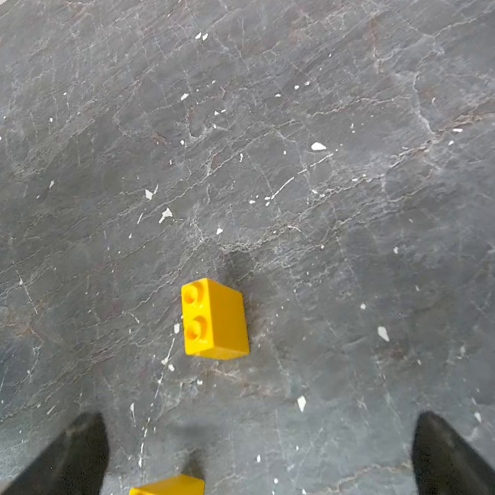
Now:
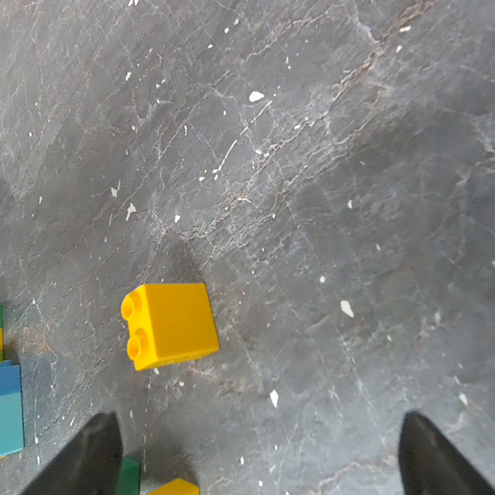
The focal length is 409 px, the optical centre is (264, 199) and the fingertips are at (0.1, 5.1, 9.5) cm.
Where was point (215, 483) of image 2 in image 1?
[224, 479]
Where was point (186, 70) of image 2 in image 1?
[250, 108]
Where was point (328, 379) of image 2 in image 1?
[358, 390]
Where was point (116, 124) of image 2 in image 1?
[163, 135]
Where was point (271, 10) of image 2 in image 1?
[342, 84]
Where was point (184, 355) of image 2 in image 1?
[227, 351]
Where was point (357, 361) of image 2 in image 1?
[388, 378]
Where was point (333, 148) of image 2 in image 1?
[386, 203]
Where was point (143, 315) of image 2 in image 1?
[204, 305]
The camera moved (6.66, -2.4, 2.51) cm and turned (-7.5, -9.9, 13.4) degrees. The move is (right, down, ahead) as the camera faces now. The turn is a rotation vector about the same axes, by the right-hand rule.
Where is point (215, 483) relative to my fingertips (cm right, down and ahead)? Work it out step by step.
Same point in image 1: (224, 479)
Lens distortion: small
With the camera's turn undone = (224, 479) rotated by (7.5, 9.9, -13.4) degrees = (350, 403)
Disparity in x = 350 - 215 = 135 px
Pixels from centre = 350 - 264 = 86 px
Depth = (focal length * move right - pixels from centre * move ahead) / disparity = (409 * 6.66 - 86 * 2.51) / 135 = (2723.94 - 215.86) / 135 = 2508.08 / 135 = 18.6 cm
Right of the camera ≈ -2.2 cm
Down from the camera ≈ 12.1 cm
From the fingertips = (right, down, depth) - fingertips = (-2.2, 12.1, 18.6) - (0.1, 5.1, 9.5) = (-2.3, 7.0, 9.1) cm
Between the fingers? no
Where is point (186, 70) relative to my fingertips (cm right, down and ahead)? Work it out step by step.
Same point in image 1: (250, 108)
Lens distortion: small
With the camera's turn undone = (250, 108) rotated by (7.5, 9.9, -13.4) degrees = (293, 47)
Disparity in x = 293 - 186 = 107 px
Pixels from centre = 293 - 264 = 29 px
Depth = (focal length * move right - pixels from centre * move ahead) / disparity = (409 * 6.66 - 29 * 2.51) / 107 = (2723.94 - 72.79) / 107 = 2651.15 / 107 = 24.8 cm
Right of the camera ≈ -4.7 cm
Down from the camera ≈ -7.3 cm
From the fingertips = (right, down, depth) - fingertips = (-4.7, -7.3, 24.8) - (0.1, 5.1, 9.5) = (-4.8, -12.4, 15.3) cm
Between the fingers? no
